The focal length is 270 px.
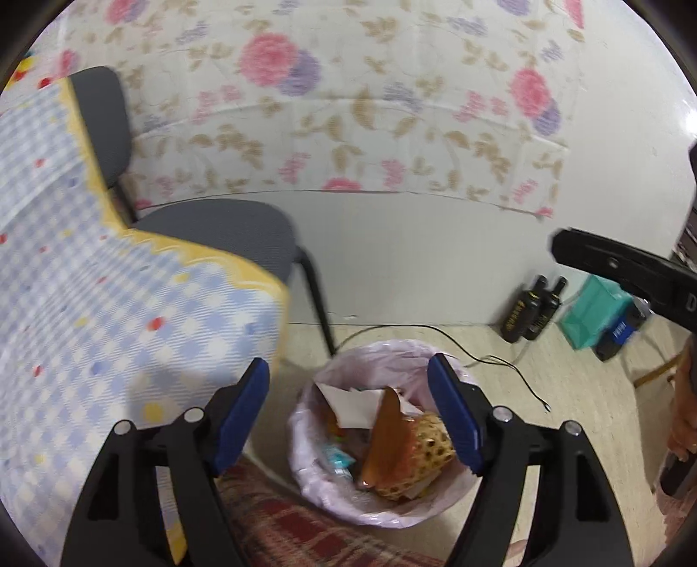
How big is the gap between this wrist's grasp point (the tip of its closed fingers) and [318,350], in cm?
61.8

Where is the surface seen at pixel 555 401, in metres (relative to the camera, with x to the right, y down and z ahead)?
(0.629, 0.326, 0.586)

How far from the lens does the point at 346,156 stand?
0.46 m

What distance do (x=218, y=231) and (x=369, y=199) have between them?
1.089 ft

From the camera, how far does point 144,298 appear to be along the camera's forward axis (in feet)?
0.66

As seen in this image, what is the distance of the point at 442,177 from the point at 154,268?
509mm

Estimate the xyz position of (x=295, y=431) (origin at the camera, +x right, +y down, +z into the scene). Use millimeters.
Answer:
(-65, 170, 299)

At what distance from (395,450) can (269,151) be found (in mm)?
541

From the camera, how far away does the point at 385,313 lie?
0.75 metres

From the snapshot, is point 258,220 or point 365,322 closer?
point 258,220

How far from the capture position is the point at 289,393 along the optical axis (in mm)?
632

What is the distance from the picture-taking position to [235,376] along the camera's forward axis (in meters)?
0.18

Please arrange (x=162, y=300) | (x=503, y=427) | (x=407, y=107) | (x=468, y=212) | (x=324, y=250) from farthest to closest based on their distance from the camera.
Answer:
(x=324, y=250) → (x=468, y=212) → (x=407, y=107) → (x=162, y=300) → (x=503, y=427)

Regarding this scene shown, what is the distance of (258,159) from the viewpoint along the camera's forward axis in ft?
1.49

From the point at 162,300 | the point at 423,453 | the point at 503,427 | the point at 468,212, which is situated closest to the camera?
the point at 503,427

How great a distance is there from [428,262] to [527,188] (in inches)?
12.13

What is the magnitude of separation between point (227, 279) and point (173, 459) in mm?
185

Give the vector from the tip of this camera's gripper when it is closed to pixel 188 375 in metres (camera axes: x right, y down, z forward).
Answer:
(-0.111, 0.022, 0.026)

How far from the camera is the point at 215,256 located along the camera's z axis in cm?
23.8

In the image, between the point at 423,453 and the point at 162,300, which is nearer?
the point at 162,300

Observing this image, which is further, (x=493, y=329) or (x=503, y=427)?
(x=493, y=329)

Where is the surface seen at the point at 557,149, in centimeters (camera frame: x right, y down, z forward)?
(46.4, -32.1, 39.1)

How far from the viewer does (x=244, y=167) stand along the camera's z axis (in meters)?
0.46

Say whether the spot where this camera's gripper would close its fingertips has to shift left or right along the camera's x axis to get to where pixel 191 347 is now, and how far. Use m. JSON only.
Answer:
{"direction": "left", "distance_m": 0.114}

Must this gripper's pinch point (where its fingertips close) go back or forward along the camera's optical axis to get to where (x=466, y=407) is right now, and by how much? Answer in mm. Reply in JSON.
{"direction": "back", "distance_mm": 52}

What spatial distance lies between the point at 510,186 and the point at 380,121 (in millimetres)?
313

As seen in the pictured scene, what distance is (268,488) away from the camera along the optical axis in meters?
0.24
